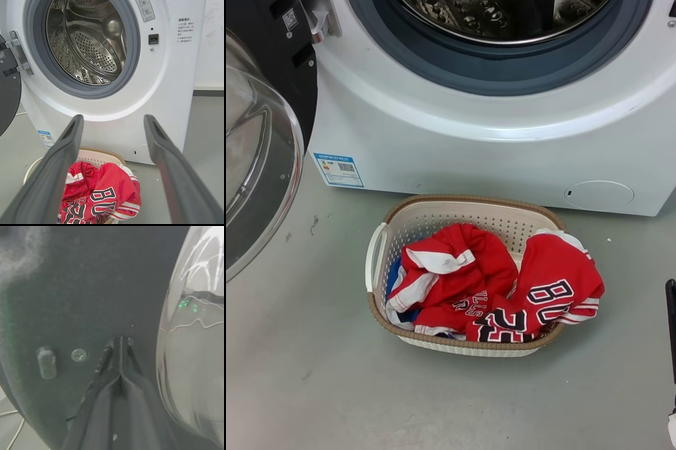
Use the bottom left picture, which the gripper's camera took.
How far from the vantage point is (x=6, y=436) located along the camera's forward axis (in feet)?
2.36

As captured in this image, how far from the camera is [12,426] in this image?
748mm

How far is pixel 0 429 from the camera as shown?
2.462 feet

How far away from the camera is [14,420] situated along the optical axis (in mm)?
770
